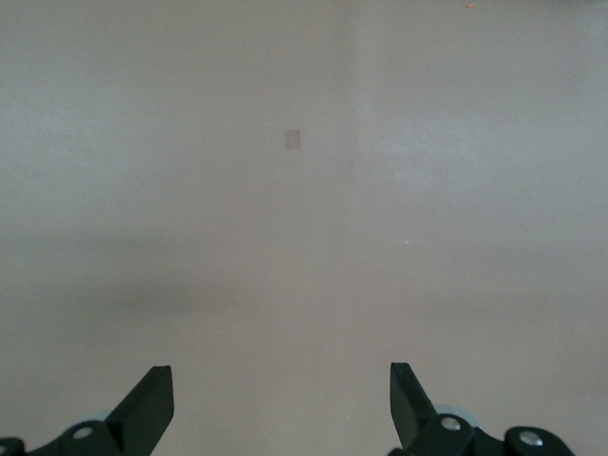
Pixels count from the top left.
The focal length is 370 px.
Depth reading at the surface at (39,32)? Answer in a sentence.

In camera coordinates, the surface at (39,32) has a depth of 51.6 centimeters.

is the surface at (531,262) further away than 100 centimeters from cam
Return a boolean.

false

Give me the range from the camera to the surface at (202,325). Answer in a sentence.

Seen from the camera, the surface at (202,325) lies at a depth of 59.3 centimeters.

